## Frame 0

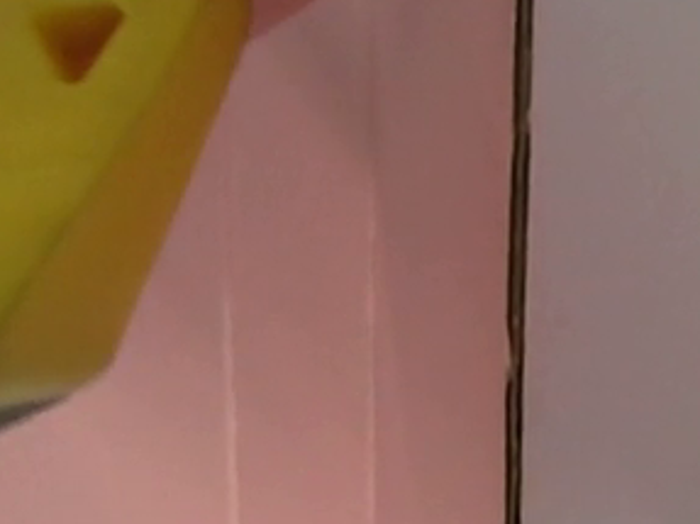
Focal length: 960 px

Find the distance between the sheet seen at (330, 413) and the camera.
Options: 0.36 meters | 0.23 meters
0.23 meters

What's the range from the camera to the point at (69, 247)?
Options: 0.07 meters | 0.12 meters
0.07 meters

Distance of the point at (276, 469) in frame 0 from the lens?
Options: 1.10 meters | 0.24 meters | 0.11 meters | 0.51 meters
0.24 meters

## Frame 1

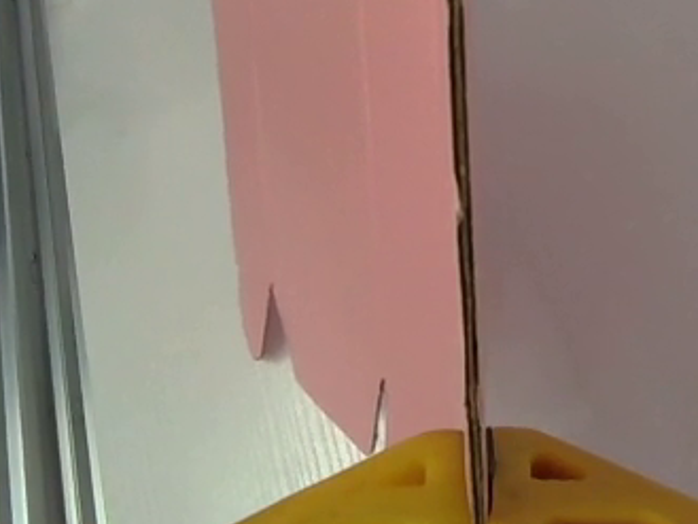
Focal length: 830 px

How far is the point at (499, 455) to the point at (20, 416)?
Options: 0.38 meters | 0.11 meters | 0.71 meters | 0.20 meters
0.38 meters

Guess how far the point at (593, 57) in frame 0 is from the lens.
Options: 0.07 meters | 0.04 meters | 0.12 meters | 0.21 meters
0.21 meters

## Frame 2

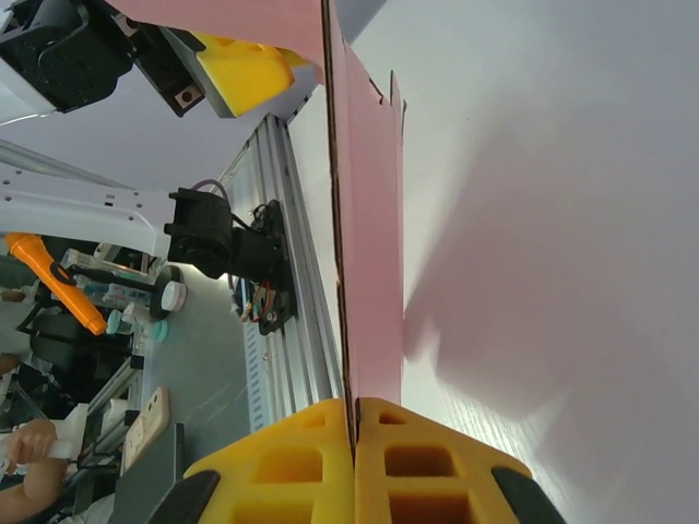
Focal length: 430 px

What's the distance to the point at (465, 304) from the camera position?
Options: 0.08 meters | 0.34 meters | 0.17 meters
0.34 meters

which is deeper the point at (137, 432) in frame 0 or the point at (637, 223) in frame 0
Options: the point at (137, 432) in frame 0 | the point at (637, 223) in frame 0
the point at (137, 432) in frame 0

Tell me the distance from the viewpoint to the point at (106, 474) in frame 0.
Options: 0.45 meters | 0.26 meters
0.26 meters

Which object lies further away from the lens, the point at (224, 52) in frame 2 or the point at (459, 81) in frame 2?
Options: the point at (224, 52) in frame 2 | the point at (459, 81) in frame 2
the point at (459, 81) in frame 2

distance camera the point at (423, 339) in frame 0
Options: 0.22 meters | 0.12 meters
0.22 meters

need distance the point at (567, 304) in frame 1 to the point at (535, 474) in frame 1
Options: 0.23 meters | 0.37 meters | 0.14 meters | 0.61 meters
0.23 meters

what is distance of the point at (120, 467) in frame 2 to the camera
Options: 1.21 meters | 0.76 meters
0.76 meters

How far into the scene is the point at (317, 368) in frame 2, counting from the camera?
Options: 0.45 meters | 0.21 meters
0.45 meters

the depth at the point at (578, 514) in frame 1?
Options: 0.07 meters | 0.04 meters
0.07 meters

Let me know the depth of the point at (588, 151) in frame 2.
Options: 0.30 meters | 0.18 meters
0.30 meters

